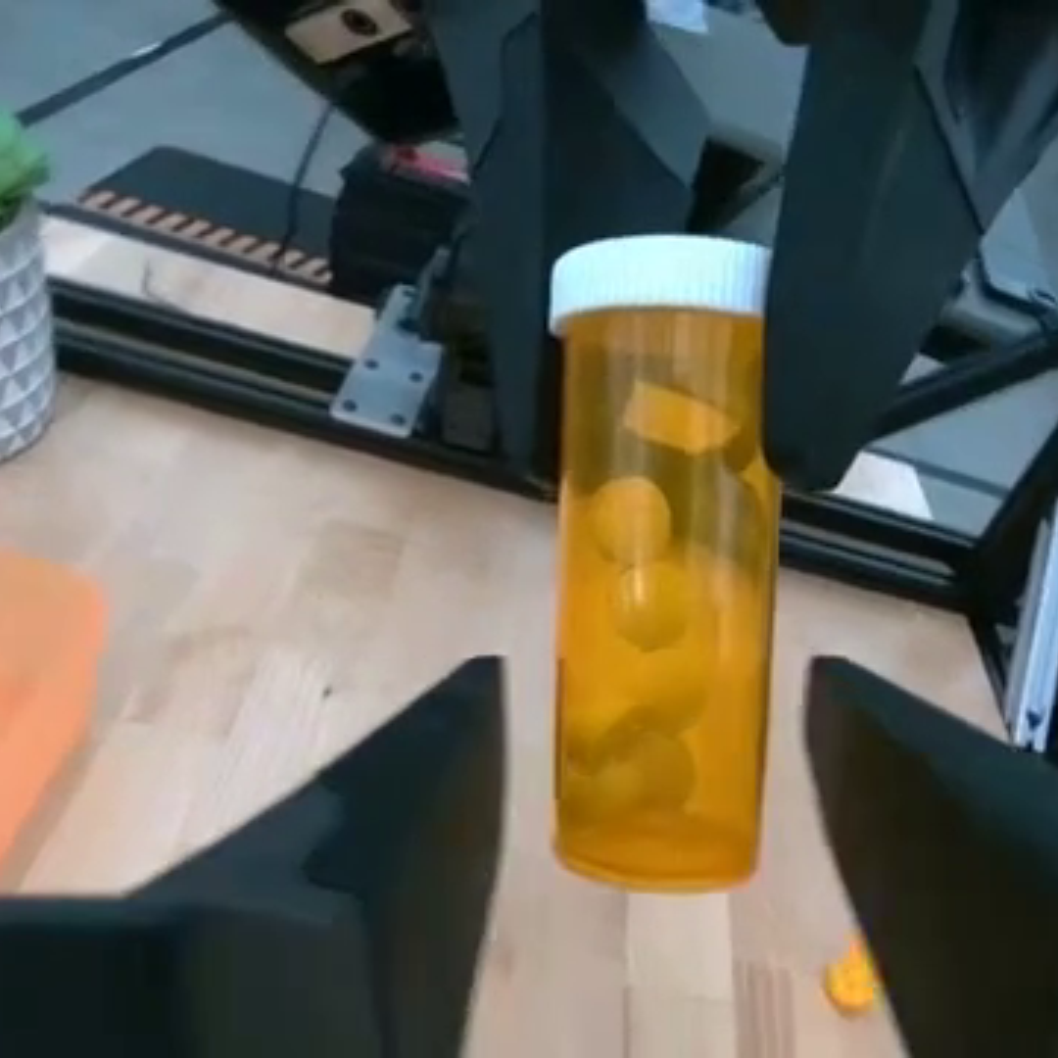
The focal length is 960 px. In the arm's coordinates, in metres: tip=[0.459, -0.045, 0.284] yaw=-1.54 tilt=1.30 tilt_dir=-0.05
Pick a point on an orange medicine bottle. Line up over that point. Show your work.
Orange medicine bottle: pixel (656, 312)
Where the gripper would land: (662, 703)
Offset right in the image ~ -0.015 m
Offset up in the image ~ 0.006 m
Image right, in the arm's axes = (cos(yaw), sin(yaw)) = (cos(-1.54), sin(-1.54)) = (0.031, -1.000)
Image up, in the arm's axes = (-sin(yaw), cos(yaw)) = (1.000, 0.031)
Move = offset right * image right + offset up * image up = -0.015 * (0.031, -1.000) + 0.006 * (1.000, 0.031) = (0.006, 0.015) m
Target = tip + move = (0.459, -0.045) + (0.006, 0.015) = (0.465, -0.030) m
Length of the move = sqrt(0.006**2 + 0.015**2) = 0.016 m
Lined up already (within 0.02 m)? 0.016 < 0.02, so yes
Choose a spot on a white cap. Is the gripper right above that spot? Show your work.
White cap: pixel (700, 274)
Where the gripper would land: (662, 703)
Offset right in the image ~ -0.011 m (measured parallel to the ground, though from here the point appears right of the landing spot)
Offset up in the image ~ 0.008 m
Image right, in the arm's axes = (cos(yaw), sin(yaw)) = (cos(-1.54), sin(-1.54)) = (0.031, -1.000)
Image up, in the arm's axes = (-sin(yaw), cos(yaw)) = (1.000, 0.031)
Move = offset right * image right + offset up * image up = -0.011 * (0.031, -1.000) + 0.008 * (1.000, 0.031) = (0.008, 0.011) m
Target = tip + move = (0.459, -0.045) + (0.008, 0.011) = (0.467, -0.034) m
Length of the move = sqrt(0.008**2 + 0.011**2) = 0.014 m
Lined up (within 0.02 m)? 0.014 < 0.02, so yes
